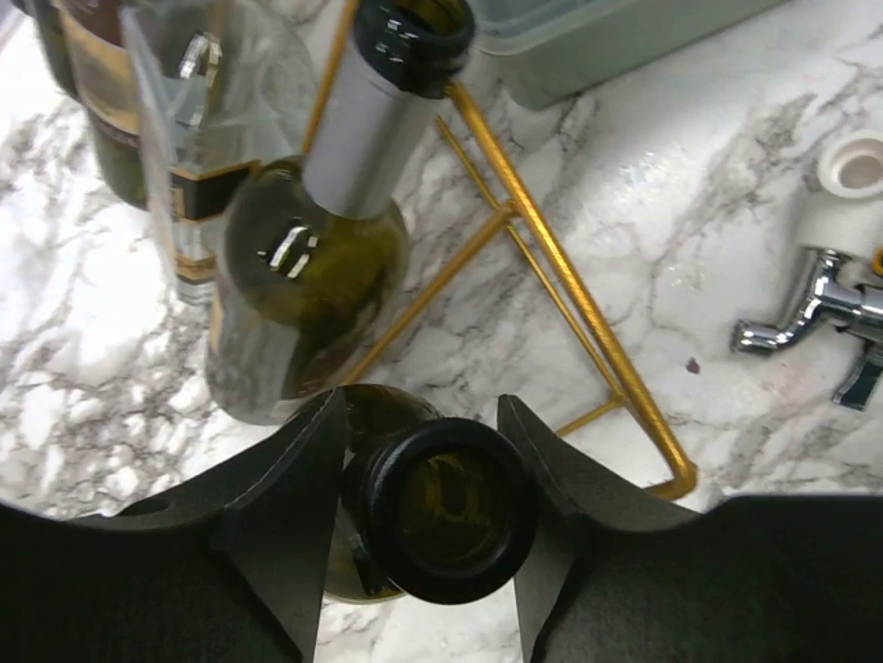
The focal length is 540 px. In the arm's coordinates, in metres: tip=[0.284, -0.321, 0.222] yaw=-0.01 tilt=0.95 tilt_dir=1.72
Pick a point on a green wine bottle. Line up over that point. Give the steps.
Green wine bottle: at (438, 514)
Spot straight below the gripper: (507, 384)
Gap right in the picture ≈ 0.016 m, after correcting for the viewing angle (in raw pixels, the point is left of the landing spot)
Gap up in the picture ≈ -0.017 m
Picture right, in the arm's axes = (cos(yaw), sin(yaw)) = (cos(-0.01), sin(-0.01)) = (1.000, -0.010)
Picture up, in the arm's axes = (-sin(yaw), cos(yaw)) = (0.010, 1.000)
Move = gap right · picture right + gap up · picture up = 0.016 · (1.000, -0.010) + (-0.017) · (0.010, 1.000) = (0.016, -0.017) m
Goal = tip + move = (0.284, -0.321) + (0.016, -0.017) = (0.300, -0.338) m
Distance to move = √(0.016² + (-0.017)²) = 0.023 m
Already lined up (within 0.02 m)? 0.023 ≥ 0.02, so no
